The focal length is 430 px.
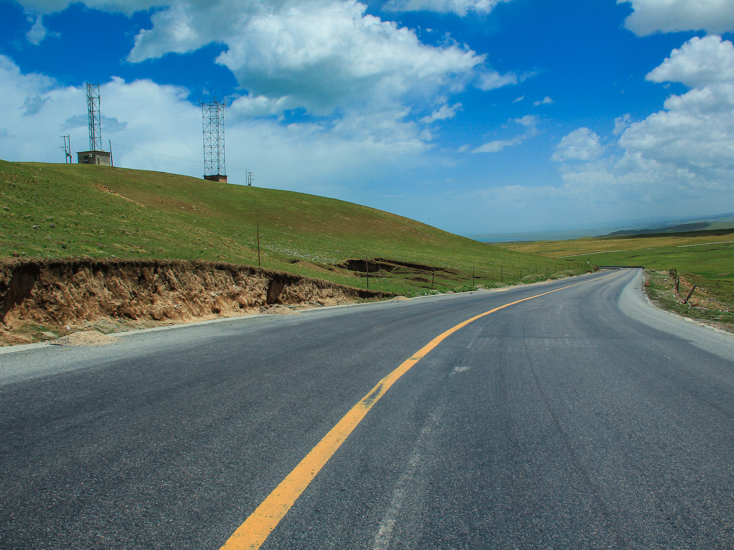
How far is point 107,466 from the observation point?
119 inches

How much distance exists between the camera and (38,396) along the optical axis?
4397 mm

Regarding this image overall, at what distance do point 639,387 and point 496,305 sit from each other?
13553 mm

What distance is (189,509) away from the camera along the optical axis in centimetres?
252

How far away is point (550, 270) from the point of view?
73253 millimetres

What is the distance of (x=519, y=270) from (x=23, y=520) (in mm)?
67018

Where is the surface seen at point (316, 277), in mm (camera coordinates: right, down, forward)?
(-2589, 154, 22435)

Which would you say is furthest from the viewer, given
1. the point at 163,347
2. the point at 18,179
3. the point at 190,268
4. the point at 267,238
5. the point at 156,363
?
the point at 267,238

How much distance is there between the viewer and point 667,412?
165 inches

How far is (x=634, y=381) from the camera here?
5.35m

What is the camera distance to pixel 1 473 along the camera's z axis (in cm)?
288

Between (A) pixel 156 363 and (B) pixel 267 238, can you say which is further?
(B) pixel 267 238

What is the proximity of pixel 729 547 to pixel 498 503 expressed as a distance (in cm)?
115

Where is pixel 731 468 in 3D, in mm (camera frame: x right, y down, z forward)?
(2582, 1374, 3021)

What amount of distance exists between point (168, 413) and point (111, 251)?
10.8m

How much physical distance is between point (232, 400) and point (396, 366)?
241 cm

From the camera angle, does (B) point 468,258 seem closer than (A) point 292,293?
No

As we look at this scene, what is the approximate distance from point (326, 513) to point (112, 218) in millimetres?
21316

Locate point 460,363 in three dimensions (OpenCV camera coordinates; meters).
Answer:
(1.38, 1.30, 6.35)

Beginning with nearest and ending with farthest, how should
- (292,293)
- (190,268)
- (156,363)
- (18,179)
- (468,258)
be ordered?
(156,363)
(190,268)
(292,293)
(18,179)
(468,258)

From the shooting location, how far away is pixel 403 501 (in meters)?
2.61

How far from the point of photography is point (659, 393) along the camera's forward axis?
4845 millimetres

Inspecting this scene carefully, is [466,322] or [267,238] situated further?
[267,238]
